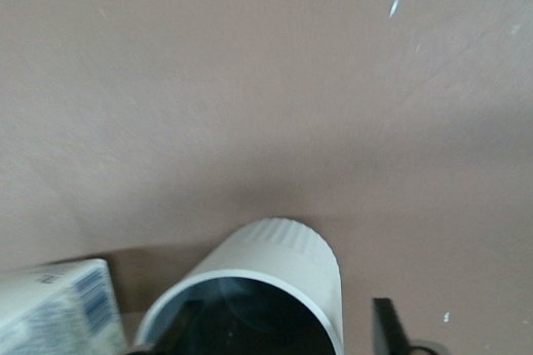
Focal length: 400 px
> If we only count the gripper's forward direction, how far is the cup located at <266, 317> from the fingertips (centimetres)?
5.8cm
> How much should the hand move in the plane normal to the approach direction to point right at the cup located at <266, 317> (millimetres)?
Left by 16mm and down by 31mm
